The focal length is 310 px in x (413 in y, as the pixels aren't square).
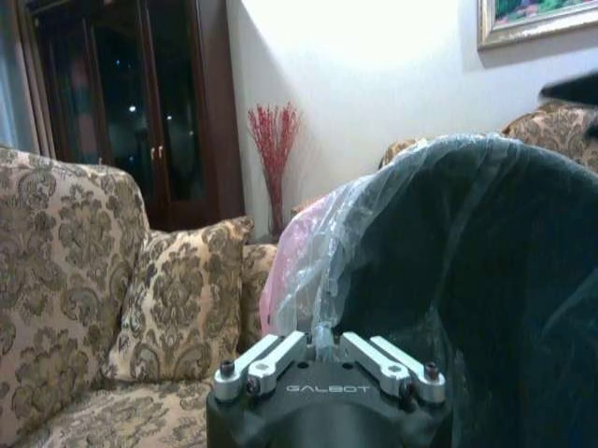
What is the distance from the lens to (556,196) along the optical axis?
21.2 cm

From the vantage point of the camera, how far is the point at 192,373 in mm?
834

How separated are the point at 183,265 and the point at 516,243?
0.888m

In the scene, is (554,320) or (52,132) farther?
(52,132)

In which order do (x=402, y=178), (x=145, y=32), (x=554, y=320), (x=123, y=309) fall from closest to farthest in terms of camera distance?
1. (x=402, y=178)
2. (x=554, y=320)
3. (x=123, y=309)
4. (x=145, y=32)

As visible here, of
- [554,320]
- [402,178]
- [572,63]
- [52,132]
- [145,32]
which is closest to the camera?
[402,178]

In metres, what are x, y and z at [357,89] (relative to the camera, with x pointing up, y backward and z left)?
(0.737, -2.177, -0.394)

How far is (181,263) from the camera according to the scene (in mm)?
944

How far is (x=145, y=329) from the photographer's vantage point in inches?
35.44

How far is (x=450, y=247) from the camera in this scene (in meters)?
0.250

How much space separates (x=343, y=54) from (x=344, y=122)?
359 mm

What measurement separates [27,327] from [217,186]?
1.469 meters

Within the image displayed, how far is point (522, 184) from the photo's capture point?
21.8 cm

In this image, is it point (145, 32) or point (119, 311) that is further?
point (145, 32)

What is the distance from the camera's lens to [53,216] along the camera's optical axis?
2.841 ft

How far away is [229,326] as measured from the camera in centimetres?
88.6

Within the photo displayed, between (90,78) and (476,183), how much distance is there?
2896mm

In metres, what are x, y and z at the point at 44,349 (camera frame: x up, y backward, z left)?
(-0.240, -0.778, 0.665)

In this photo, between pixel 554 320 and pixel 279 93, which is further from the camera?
pixel 279 93

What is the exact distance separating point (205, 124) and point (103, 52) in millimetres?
959

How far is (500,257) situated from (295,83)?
222.6 cm

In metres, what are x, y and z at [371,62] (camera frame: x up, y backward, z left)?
(0.865, -2.131, -0.485)

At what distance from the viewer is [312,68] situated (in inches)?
88.60
